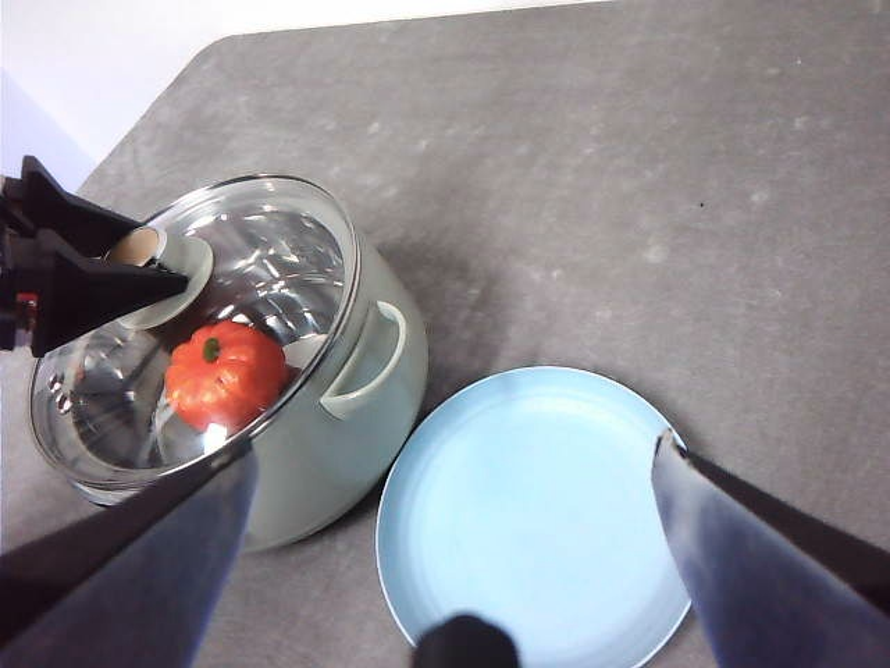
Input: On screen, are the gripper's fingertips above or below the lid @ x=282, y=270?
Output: Below.
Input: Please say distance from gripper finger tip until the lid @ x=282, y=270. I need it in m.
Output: Roughly 0.395 m.
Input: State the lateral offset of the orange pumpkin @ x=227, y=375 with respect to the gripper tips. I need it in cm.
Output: 14.9 cm to the left.
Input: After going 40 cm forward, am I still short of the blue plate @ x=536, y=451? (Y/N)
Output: N.
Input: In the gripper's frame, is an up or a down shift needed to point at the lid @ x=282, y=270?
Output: Down.
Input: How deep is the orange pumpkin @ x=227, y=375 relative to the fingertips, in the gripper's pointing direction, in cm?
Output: Roughly 25.8 cm.
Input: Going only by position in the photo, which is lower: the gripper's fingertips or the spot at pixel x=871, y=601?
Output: The spot at pixel x=871, y=601.
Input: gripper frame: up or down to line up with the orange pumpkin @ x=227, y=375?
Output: Down.
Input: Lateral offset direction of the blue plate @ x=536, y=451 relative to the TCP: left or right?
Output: Right.
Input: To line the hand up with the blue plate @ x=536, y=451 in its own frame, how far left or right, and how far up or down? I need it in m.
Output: 0.054 m to the right, 0.155 m down.
